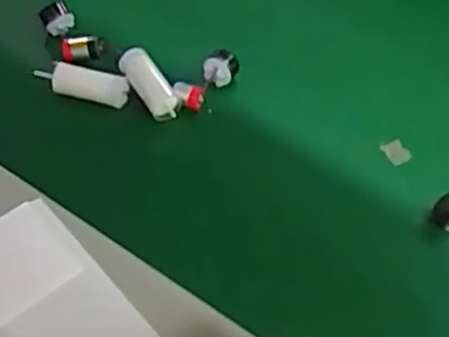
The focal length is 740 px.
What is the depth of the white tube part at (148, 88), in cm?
50.1
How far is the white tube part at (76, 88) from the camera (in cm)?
51.0
